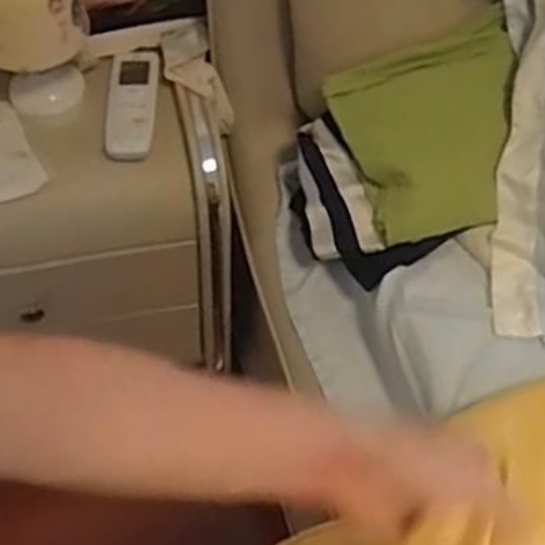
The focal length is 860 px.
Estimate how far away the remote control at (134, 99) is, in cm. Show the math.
Opposite edges: (137, 52), (125, 162)
Real size across the line of sight ≈ 12.2 cm
Size in the image = sqrt((137 - 125)^2 + (162 - 52)^2) = 111 px
Distance = focal length * real size / size in the image = 860 * 12.2 / 111 = 94.5 cm
